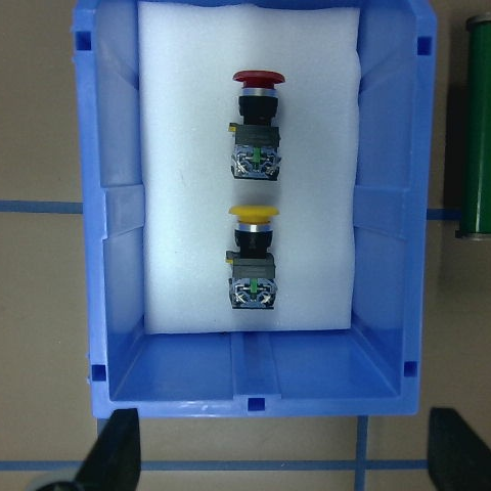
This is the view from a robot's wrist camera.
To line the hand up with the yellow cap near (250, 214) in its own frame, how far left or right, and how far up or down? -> 0.015 m left, 0.060 m up
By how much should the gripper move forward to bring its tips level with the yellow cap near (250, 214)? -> 0.205 m
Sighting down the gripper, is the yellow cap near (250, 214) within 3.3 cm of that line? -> no
